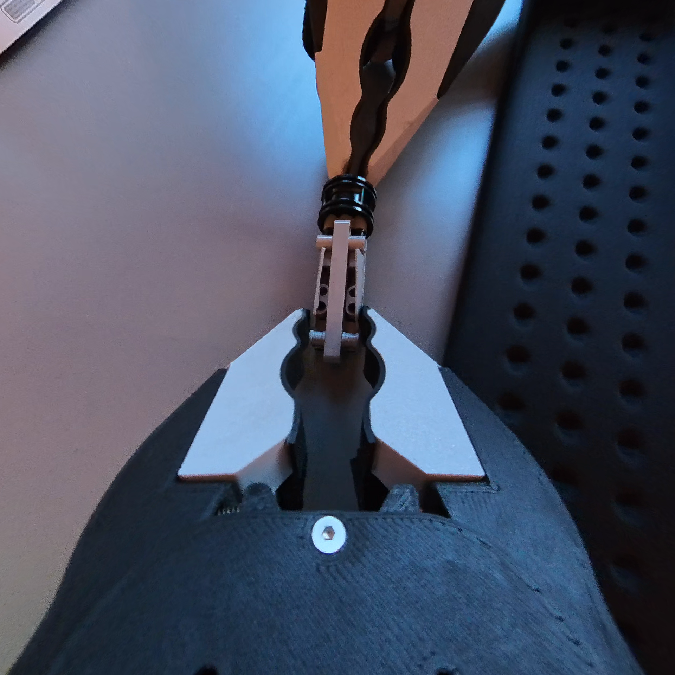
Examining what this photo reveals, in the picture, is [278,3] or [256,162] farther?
[278,3]

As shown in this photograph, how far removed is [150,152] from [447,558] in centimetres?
26.0

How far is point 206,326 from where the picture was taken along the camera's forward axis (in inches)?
6.13

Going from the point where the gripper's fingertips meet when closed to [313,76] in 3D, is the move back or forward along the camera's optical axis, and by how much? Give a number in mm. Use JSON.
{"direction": "forward", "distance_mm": 56}

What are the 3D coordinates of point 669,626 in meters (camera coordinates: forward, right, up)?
(0.097, 0.114, -0.099)

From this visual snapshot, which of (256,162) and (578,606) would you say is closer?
(578,606)

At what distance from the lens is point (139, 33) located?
0.225 meters

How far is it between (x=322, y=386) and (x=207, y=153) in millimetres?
174

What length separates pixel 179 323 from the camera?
15.6 cm

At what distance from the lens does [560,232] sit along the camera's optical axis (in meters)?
0.143

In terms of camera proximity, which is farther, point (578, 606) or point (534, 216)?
point (534, 216)

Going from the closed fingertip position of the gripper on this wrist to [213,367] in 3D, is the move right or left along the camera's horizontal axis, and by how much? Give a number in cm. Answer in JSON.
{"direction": "left", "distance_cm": 6.5}

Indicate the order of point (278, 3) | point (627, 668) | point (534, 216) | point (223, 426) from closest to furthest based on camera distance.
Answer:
point (627, 668)
point (223, 426)
point (534, 216)
point (278, 3)

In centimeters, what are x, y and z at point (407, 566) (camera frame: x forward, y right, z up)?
(4.6, 1.1, -3.7)

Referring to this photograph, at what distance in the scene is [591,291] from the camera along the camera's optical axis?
134 millimetres

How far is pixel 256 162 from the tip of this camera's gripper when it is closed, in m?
0.120

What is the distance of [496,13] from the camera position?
0.126 metres

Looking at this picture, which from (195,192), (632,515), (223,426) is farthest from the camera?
(195,192)

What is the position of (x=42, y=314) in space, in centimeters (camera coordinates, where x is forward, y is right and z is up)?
(15.9, -16.5, 1.3)

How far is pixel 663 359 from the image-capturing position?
124 millimetres

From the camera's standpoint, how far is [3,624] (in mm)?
119

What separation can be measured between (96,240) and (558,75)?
0.300 metres

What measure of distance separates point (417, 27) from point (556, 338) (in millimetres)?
152

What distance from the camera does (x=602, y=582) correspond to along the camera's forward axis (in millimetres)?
101

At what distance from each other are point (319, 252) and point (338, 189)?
3.6 cm

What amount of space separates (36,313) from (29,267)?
3.2 cm

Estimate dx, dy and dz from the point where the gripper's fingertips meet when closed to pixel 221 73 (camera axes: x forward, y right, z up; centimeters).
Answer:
(5.8, -8.6, 18.2)
